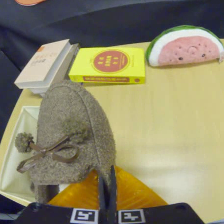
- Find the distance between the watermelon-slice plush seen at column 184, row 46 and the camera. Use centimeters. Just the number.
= 48.3
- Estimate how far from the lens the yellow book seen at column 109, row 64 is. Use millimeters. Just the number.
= 559
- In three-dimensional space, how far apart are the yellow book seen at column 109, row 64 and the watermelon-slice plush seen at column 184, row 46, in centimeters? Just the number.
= 27.6
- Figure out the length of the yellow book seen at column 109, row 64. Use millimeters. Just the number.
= 264
